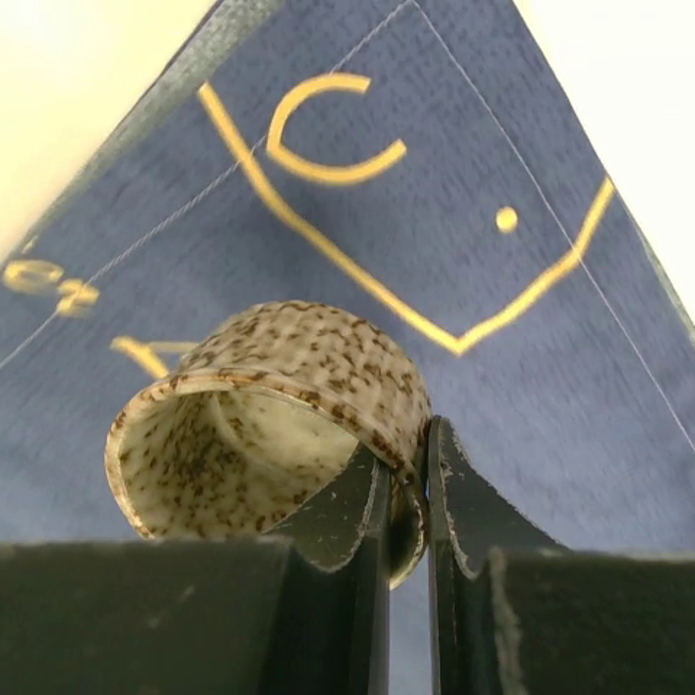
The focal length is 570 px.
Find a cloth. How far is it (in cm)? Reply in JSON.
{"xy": [432, 194], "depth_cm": 16.7}
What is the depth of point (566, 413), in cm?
20.9
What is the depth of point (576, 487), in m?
0.228
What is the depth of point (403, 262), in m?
0.177
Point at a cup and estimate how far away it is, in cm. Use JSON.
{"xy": [219, 449], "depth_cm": 15.1}
